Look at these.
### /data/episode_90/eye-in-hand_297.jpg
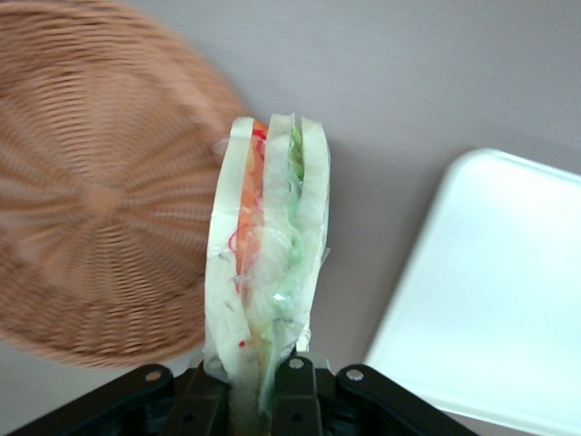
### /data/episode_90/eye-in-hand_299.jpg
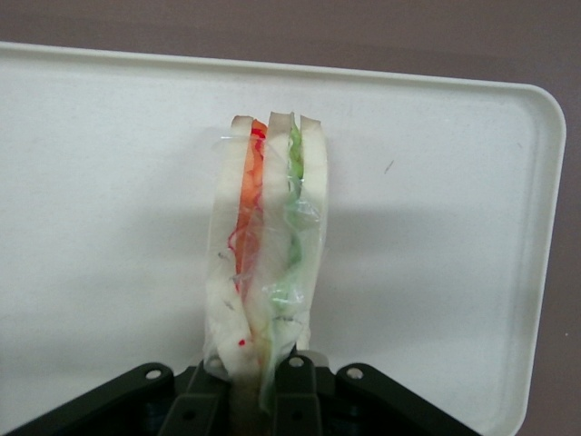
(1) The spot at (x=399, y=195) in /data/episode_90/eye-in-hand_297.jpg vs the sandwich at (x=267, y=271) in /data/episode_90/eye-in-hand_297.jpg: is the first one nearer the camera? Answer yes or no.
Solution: no
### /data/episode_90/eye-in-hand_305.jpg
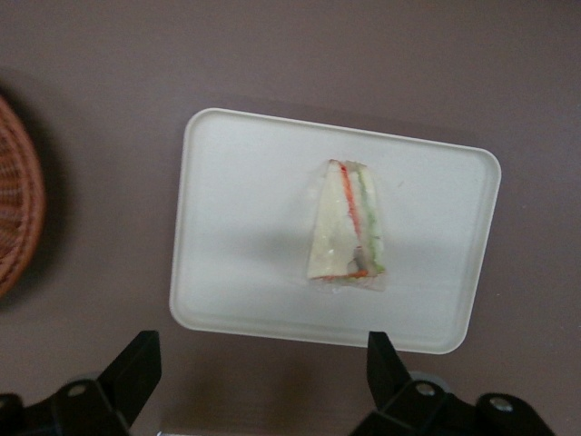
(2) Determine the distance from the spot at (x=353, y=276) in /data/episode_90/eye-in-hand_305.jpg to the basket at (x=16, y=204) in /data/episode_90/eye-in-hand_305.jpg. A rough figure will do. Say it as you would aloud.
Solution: forty centimetres
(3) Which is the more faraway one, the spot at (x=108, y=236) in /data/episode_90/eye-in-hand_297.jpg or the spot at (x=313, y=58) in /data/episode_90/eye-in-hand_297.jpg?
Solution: the spot at (x=108, y=236) in /data/episode_90/eye-in-hand_297.jpg
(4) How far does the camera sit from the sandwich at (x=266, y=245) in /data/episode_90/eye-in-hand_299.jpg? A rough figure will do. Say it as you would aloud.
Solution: thirteen centimetres
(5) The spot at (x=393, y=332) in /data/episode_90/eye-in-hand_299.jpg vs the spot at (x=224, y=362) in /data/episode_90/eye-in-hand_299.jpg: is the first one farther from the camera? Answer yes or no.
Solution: yes
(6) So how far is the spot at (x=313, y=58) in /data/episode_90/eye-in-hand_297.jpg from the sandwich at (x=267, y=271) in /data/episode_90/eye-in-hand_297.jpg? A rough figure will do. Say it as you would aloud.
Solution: twenty-one centimetres
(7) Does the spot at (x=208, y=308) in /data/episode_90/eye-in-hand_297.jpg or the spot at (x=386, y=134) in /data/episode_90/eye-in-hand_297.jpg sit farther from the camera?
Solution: the spot at (x=386, y=134) in /data/episode_90/eye-in-hand_297.jpg
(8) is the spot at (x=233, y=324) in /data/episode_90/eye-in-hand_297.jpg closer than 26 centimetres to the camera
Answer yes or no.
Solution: yes
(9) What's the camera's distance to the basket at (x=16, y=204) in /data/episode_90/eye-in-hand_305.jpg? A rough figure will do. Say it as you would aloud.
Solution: thirty-nine centimetres
